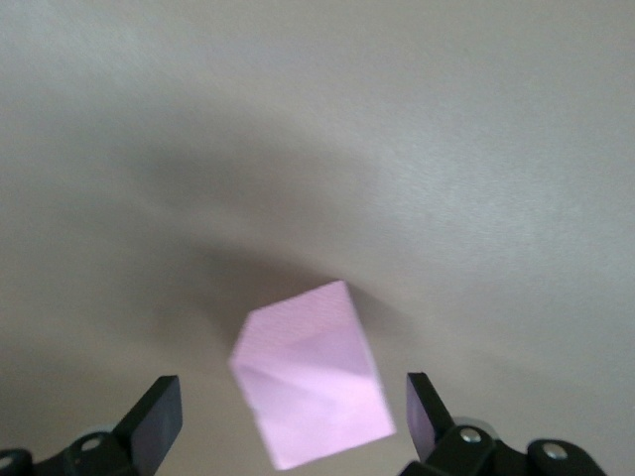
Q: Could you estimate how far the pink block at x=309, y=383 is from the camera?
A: 17.2 centimeters
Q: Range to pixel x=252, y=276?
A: 22.6 centimeters
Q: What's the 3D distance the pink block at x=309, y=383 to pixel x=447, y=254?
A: 10.7 centimeters
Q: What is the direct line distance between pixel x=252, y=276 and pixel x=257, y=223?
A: 3.2 centimeters
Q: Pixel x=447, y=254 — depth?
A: 22.0 centimeters
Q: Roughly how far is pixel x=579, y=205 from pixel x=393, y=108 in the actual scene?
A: 11.8 centimeters
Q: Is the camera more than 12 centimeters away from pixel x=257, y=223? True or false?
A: True
